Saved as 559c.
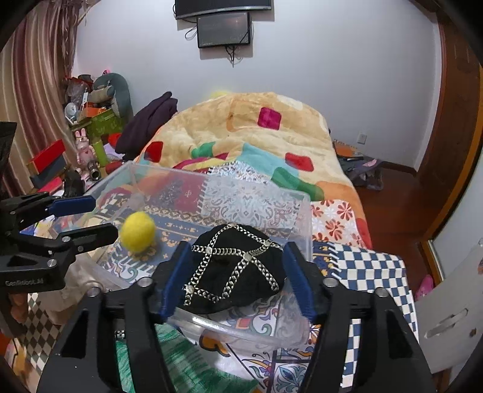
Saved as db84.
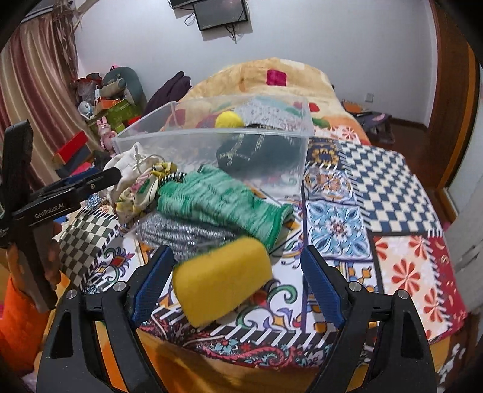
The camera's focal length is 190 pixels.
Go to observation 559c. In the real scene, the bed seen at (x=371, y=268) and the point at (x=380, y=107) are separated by 169.9 cm, point to point.
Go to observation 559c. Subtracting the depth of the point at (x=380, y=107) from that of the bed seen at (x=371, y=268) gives -92.8 cm.
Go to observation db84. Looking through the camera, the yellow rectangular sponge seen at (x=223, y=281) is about 10.2 cm away.
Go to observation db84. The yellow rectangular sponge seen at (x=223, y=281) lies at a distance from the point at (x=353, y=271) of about 10.7 cm.
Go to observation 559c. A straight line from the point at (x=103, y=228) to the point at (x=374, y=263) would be 31.2 cm long.
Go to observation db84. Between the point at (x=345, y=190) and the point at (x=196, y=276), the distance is 18.5 cm.
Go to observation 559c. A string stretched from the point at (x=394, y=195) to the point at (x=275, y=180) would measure 148.7 cm.
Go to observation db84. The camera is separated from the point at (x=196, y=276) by 9.9 cm.
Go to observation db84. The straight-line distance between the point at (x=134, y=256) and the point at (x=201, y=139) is 13.6 cm.
